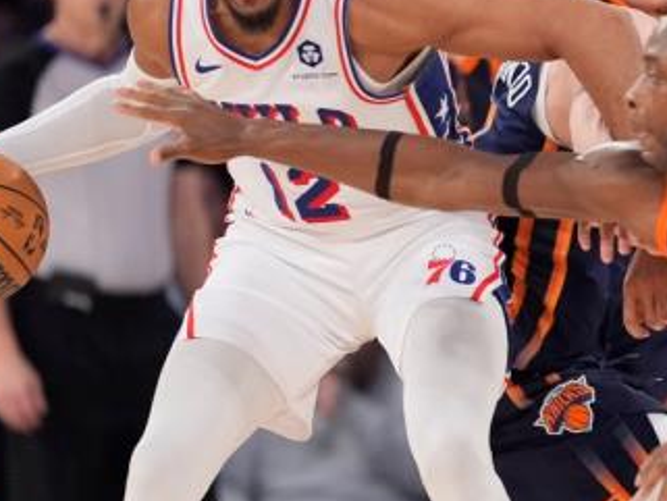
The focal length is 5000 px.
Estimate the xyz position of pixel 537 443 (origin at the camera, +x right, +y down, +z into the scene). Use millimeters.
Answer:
(493, 468, 12108)

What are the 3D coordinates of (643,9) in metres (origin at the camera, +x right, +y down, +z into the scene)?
(0.78, -0.61, 12.56)

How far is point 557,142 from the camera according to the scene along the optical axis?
1225 centimetres

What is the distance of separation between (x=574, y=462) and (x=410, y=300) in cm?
98

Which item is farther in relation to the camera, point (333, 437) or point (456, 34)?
point (333, 437)

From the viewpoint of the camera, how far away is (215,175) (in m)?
20.5

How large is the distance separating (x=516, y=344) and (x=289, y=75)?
1257 millimetres

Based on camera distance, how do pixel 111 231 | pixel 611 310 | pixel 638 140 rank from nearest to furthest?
pixel 638 140
pixel 611 310
pixel 111 231

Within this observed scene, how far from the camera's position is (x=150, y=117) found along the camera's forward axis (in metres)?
10.8

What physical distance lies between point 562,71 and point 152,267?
11.8 feet

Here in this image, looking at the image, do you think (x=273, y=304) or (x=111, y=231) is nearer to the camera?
(x=273, y=304)

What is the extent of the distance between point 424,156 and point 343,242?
25.9 inches

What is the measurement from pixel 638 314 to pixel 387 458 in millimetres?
5966

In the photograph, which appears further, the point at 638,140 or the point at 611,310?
the point at 611,310

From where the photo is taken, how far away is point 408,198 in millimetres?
11008

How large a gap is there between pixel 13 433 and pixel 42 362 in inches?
10.2

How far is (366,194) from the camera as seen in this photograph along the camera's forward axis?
11423 millimetres

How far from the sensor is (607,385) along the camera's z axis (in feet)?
40.0

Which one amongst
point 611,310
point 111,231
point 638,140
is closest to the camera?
point 638,140

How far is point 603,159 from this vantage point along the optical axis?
10.8 meters

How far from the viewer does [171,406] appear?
1088 cm

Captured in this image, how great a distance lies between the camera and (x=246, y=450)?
57.9 feet

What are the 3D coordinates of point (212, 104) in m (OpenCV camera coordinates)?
(-0.26, -0.32, 10.97)
